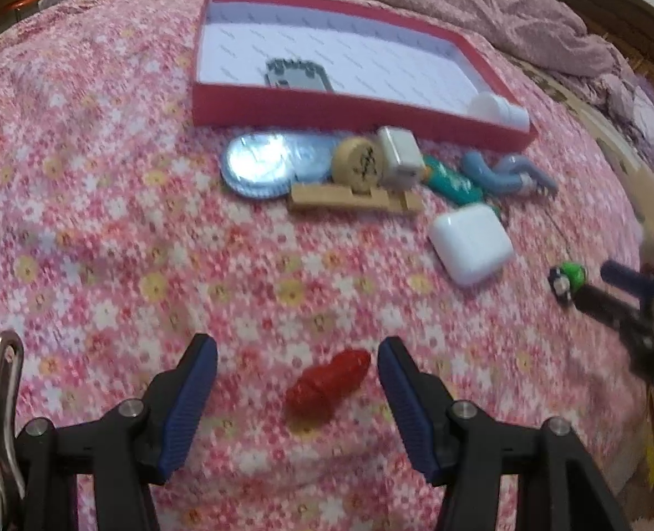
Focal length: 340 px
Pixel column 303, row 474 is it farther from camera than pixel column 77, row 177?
nope
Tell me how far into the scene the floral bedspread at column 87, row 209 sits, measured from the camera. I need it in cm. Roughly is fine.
about 14 centimeters
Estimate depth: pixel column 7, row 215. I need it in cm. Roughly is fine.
about 11 centimeters
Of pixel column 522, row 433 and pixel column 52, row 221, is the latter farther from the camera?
yep
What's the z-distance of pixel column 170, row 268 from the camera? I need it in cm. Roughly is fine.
about 14 centimeters
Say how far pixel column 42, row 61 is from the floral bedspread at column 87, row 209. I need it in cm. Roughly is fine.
about 15 centimeters
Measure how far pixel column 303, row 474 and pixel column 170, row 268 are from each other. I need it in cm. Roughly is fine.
about 11 centimeters
